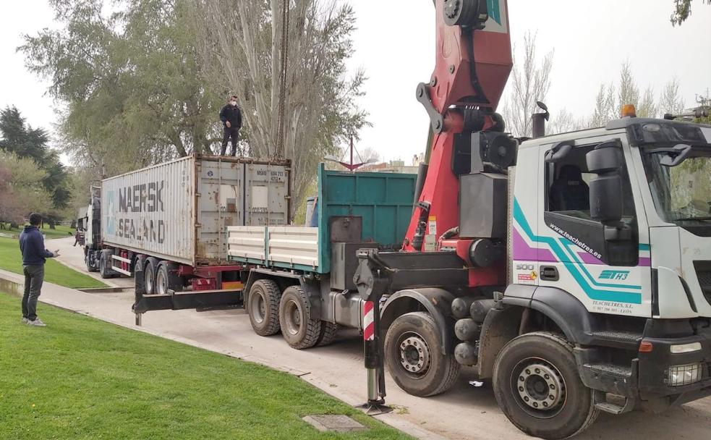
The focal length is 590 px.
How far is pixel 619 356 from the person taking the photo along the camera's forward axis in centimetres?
503

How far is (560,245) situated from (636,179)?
89 centimetres

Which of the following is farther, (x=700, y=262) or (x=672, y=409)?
(x=672, y=409)

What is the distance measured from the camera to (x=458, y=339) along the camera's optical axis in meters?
6.55

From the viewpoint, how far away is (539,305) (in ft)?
17.6

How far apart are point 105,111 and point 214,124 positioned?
5254mm

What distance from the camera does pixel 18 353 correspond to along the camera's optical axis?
6379 millimetres

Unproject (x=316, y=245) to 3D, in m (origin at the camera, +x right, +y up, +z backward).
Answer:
(-0.58, -0.38, -8.74)

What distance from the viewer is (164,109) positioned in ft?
78.2

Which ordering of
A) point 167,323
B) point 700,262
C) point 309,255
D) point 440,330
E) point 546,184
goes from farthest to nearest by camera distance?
point 167,323, point 309,255, point 440,330, point 546,184, point 700,262

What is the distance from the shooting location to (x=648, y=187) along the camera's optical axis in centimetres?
481

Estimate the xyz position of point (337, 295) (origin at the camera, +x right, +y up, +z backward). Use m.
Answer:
(-0.27, -1.12, -8.74)

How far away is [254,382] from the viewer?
6.55 meters

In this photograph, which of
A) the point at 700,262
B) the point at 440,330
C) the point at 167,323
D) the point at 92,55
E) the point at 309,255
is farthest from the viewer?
the point at 92,55

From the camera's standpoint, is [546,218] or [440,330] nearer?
[546,218]

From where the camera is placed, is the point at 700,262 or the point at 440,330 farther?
the point at 440,330

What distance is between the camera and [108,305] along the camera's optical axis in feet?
45.0

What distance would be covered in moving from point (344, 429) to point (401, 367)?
1.92 metres

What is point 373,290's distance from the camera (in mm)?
6262

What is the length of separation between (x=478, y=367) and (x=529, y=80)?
22.7 metres

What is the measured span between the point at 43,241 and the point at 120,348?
2.41 metres

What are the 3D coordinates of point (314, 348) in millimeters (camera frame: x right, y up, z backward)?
(-676, -2106, -9680)

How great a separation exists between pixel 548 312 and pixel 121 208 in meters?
16.3
